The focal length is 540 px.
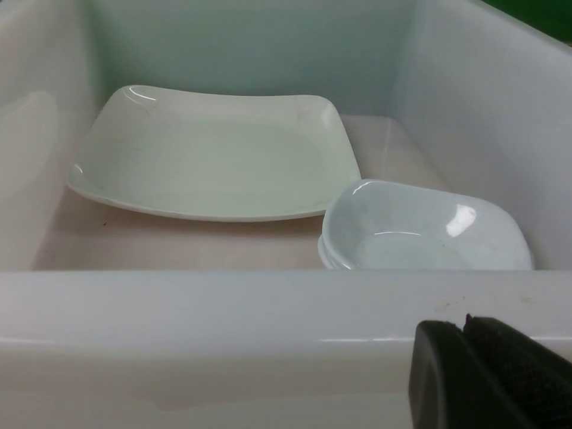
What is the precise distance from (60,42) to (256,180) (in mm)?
195

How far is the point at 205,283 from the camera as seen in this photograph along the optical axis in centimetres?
14.1

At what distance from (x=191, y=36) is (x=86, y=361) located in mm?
487

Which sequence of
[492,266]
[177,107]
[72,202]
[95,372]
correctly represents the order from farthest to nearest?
[177,107], [72,202], [492,266], [95,372]

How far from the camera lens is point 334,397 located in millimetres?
137

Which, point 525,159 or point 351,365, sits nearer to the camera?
point 351,365

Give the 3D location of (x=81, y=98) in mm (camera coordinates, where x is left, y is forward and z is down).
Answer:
(187, 487, -106)

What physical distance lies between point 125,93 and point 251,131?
0.436 feet

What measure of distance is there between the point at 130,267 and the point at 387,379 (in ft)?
0.87

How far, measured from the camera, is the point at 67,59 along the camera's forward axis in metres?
0.45

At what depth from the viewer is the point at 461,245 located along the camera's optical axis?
0.37 m

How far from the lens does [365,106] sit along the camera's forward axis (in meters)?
0.62

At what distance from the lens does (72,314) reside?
0.430ft

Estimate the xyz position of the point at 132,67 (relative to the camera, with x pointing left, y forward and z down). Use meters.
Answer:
(0.163, 0.569, -0.157)

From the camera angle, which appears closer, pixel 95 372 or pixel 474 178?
pixel 95 372

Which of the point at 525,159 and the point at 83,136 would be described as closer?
the point at 525,159

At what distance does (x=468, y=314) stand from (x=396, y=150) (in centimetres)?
44.3

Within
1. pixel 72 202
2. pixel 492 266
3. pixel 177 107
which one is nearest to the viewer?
pixel 492 266

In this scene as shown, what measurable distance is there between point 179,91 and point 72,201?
197 millimetres

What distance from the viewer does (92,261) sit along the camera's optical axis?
1.198ft

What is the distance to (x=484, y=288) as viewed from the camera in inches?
5.66

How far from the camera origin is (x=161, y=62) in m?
0.57

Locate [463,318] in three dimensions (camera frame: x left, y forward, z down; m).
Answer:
(-0.043, 0.135, 0.026)
